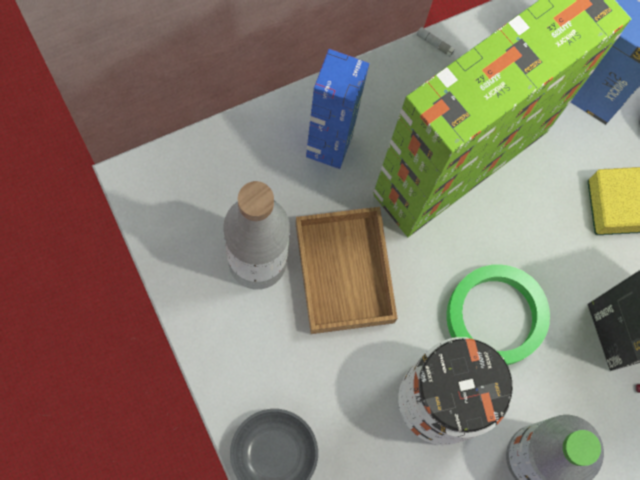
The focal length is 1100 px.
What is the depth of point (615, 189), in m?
1.126
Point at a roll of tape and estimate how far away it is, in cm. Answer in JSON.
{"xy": [518, 283], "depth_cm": 111.5}
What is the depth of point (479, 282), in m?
1.119
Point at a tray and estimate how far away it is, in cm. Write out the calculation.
Position in the image: (345, 270)
Edge pixels: (338, 212), (354, 328)
Apparent size = sqrt((354 - 338)**2 + (328 - 212)**2) = 117 px
Actual size ~ 12.1 cm
Depth = focal length * actual size / apparent size = 1100 * 12.1 / 117 = 113.8 cm
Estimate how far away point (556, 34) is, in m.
0.899
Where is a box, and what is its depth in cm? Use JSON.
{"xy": [491, 105], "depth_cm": 88.1}
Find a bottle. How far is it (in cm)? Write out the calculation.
Position in the image: (256, 237)
Edge pixels: (225, 238), (288, 231)
Apparent size = sqrt((288 - 225)**2 + (238 - 231)**2) = 63 px
Actual size ~ 5.6 cm
Depth = focal length * actual size / apparent size = 1100 * 5.6 / 63 = 97.8 cm
